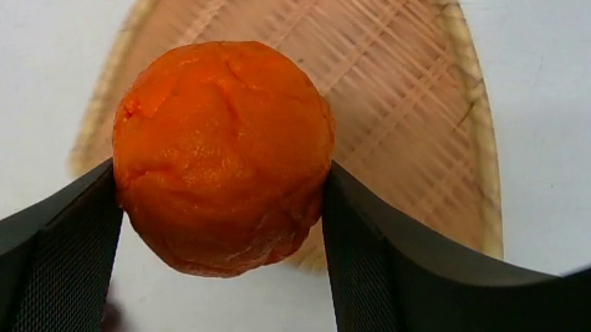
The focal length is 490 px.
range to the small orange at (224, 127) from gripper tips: 35mm.
